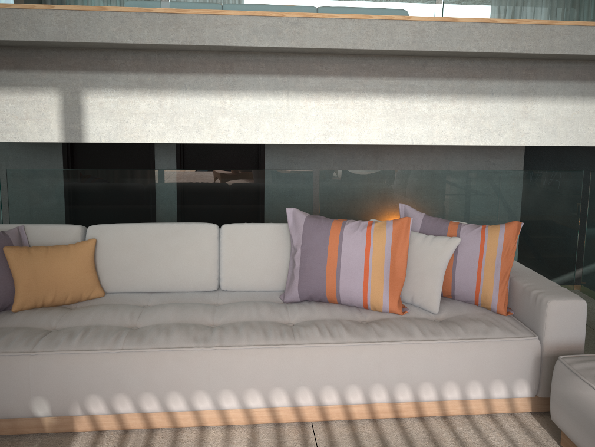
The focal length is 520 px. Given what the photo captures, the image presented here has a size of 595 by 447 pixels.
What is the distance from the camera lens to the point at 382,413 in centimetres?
246

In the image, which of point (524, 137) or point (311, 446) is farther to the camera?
point (524, 137)

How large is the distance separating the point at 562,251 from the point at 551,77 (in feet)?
4.96

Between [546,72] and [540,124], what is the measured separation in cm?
35

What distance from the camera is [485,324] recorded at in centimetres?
253

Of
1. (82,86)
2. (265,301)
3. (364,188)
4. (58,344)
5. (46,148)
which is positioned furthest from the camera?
(46,148)

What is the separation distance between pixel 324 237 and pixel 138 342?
3.43ft

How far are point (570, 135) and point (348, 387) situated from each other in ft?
7.80

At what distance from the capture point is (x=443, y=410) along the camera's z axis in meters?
2.49

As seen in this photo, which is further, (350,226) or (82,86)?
(82,86)

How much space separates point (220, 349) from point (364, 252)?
871mm

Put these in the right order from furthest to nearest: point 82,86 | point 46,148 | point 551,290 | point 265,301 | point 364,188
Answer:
1. point 46,148
2. point 364,188
3. point 82,86
4. point 265,301
5. point 551,290

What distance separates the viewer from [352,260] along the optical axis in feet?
8.82

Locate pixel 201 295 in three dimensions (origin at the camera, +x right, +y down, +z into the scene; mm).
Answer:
(-534, 398, 2927)

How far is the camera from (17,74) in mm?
3089

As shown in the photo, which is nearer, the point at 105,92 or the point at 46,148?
the point at 105,92

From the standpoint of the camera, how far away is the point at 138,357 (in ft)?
7.42

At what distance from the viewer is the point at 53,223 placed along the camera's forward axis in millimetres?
3795

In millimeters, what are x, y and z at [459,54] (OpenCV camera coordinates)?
(1009, -1047, 3164)

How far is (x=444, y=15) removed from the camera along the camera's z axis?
3169 mm

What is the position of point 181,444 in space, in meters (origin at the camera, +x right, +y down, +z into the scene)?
(-0.49, 0.93, 2.29)

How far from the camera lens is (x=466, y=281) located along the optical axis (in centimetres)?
274

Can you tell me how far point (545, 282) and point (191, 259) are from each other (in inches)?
73.0
